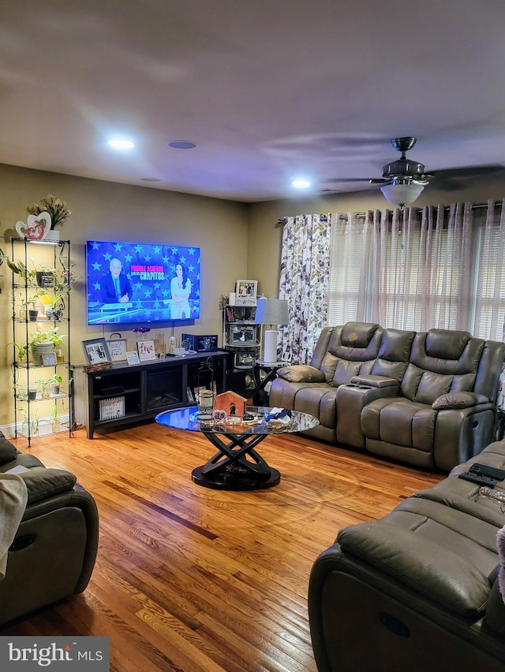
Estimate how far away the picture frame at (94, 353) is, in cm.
503.1
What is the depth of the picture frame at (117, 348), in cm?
531.2
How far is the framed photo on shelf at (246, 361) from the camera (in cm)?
644.1
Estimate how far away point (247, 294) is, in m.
6.660
